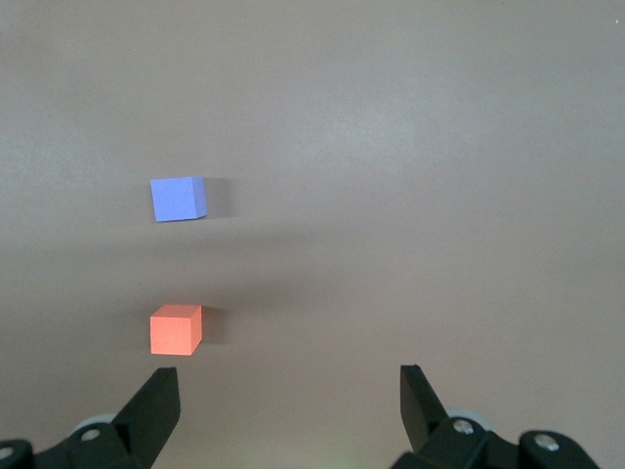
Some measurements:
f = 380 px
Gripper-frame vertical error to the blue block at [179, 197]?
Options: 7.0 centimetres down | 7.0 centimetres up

7.0 centimetres up

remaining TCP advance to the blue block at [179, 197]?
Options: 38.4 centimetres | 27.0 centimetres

38.4 centimetres

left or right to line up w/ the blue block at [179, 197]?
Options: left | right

left

